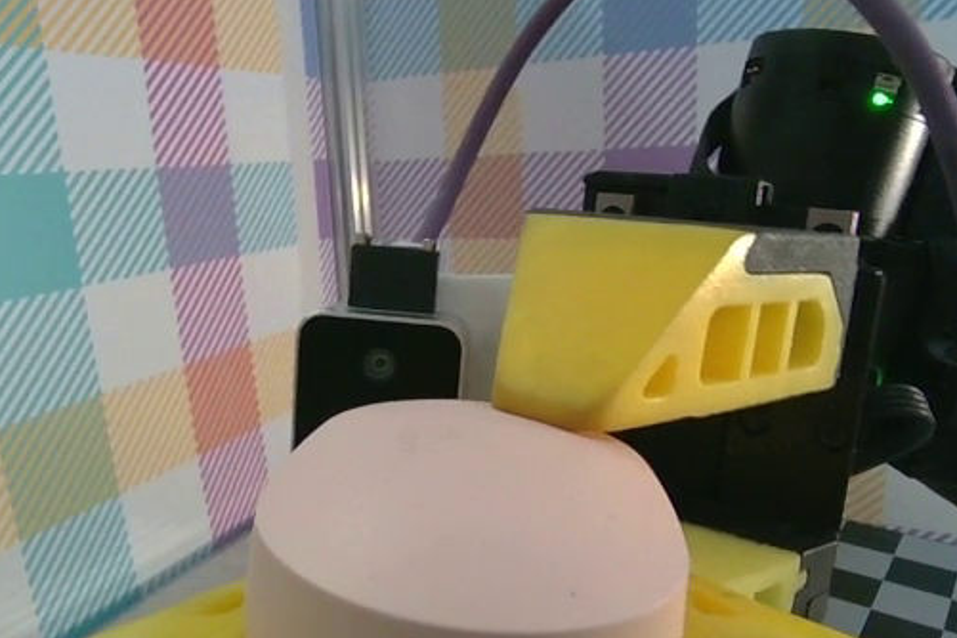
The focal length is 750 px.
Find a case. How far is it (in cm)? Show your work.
Pixel: (461, 583)
Endpoints: (247, 595), (686, 595)
Span in pixels = 686 - 247 = 439 px
True span ≈ 3.6 cm
Distance from the camera = focal length * true span / span in pixels = 750 * 3.6 / 439 = 6.2 cm
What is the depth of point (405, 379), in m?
0.180
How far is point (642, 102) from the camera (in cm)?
71.1
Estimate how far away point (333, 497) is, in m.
0.066
